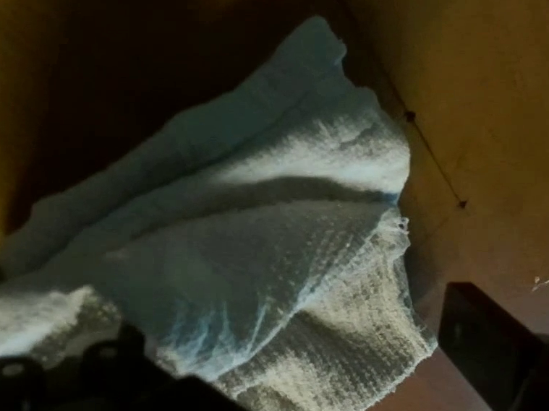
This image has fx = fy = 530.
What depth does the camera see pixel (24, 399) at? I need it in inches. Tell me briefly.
Around 3.6 inches.
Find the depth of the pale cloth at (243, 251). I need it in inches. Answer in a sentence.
The pale cloth at (243, 251) sits about 6.5 inches away.
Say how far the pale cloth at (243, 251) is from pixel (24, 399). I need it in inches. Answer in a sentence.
They're about 3.3 inches apart.
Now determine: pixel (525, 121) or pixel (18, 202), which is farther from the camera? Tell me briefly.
Farther: pixel (525, 121)
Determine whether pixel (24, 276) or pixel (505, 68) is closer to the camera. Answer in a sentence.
The nearer one is pixel (24, 276).
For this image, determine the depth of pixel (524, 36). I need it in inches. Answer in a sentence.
The depth is 9.2 inches.
